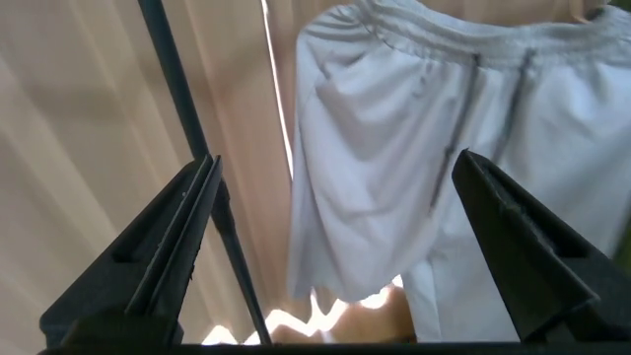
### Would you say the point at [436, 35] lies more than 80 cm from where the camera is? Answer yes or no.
no

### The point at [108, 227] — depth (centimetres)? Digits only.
70.5

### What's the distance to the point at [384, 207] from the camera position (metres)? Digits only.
0.602

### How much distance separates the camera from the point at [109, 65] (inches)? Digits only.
21.4

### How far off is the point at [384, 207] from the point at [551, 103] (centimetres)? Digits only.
30.8

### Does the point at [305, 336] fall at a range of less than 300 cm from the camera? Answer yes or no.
yes

